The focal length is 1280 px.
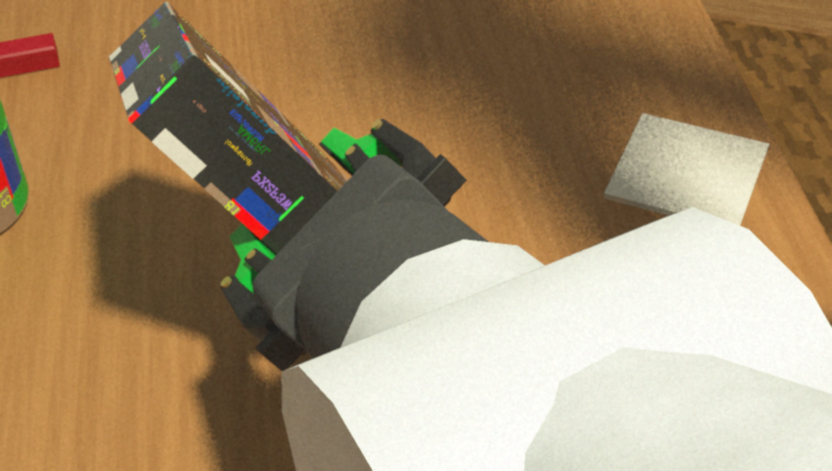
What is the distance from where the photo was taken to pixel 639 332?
0.300m

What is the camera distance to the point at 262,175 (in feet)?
1.700

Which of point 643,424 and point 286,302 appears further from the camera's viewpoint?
point 286,302

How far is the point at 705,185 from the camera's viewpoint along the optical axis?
0.697 m

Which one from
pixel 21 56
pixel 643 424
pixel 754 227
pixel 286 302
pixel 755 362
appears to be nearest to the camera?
pixel 643 424

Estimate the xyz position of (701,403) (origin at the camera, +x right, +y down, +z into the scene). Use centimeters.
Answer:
(5.7, 3.4, 25.7)

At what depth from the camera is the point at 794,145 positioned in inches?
74.31

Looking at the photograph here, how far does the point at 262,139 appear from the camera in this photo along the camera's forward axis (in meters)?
0.512

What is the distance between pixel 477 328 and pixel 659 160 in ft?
1.408

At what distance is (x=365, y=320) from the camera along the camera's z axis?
0.371 meters

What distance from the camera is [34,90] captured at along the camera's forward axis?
777mm

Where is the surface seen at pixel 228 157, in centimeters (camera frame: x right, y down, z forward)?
(-7.5, -3.1, 51.1)

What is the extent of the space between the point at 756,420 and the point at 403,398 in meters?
0.081

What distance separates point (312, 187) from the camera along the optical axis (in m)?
0.527

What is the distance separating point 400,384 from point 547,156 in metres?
0.446

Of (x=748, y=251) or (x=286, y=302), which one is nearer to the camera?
(x=748, y=251)

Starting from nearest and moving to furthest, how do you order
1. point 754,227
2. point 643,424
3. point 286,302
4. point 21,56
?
point 643,424
point 286,302
point 754,227
point 21,56

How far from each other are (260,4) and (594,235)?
0.959ft

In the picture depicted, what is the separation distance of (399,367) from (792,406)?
91 mm

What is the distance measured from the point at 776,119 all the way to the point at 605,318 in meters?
1.713

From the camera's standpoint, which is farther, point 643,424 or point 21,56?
point 21,56

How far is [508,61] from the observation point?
0.786m

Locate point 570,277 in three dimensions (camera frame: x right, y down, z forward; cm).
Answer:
(3.9, 1.0, 32.0)
